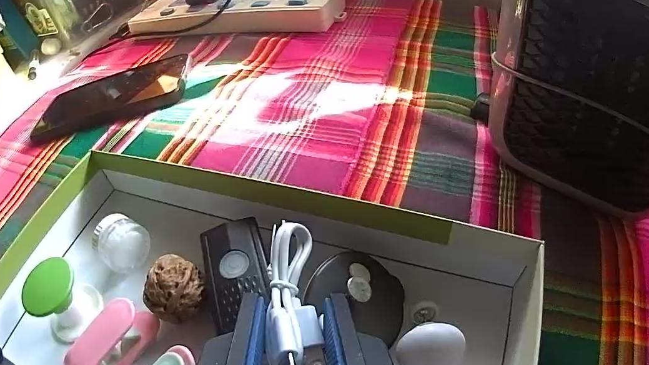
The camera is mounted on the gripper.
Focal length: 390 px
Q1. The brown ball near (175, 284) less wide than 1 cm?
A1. No

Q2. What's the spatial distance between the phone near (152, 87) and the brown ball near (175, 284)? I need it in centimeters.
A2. 21.0 cm

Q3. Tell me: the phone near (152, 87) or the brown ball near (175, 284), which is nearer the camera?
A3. The brown ball

